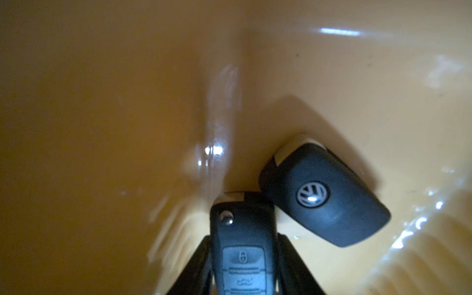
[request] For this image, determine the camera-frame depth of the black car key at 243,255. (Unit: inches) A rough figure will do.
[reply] 3
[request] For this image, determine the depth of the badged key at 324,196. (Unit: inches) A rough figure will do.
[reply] 3
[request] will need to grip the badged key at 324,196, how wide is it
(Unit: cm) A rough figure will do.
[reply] 3
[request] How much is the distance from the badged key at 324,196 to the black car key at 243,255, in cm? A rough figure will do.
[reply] 5
